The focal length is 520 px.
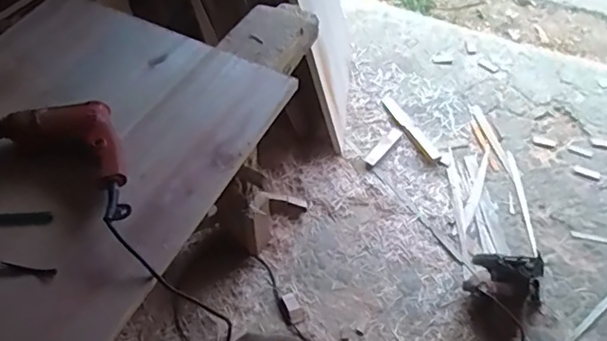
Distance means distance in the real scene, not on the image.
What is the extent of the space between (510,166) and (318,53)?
30.10 inches

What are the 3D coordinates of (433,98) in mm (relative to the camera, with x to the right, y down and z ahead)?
(487, -273, 2050)

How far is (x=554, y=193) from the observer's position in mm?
1792

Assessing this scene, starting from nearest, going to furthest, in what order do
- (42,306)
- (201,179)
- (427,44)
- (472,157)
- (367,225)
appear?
(42,306) < (201,179) < (367,225) < (472,157) < (427,44)

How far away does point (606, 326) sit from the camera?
1508 millimetres

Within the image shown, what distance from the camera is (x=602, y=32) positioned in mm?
2502

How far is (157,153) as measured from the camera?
859 mm

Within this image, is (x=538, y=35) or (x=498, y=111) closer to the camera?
(x=498, y=111)

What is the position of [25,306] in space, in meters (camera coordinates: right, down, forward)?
(-0.370, 0.181, 0.659)

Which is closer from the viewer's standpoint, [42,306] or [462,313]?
[42,306]

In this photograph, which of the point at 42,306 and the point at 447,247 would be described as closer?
the point at 42,306

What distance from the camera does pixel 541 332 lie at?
4.862 feet

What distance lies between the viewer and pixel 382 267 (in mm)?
1577

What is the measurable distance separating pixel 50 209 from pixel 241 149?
31.0 centimetres

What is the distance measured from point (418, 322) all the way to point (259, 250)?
19.35 inches

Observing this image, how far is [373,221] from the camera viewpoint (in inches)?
66.07

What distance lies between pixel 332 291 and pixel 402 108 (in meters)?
0.813

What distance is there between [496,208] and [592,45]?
1179 millimetres

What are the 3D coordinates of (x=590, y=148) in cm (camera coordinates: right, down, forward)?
(99.1, -7.6, 191.8)

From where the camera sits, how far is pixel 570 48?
8.005 feet

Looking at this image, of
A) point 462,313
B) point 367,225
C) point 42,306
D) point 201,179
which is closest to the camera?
point 42,306

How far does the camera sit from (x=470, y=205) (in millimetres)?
1742

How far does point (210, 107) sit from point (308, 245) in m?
0.791
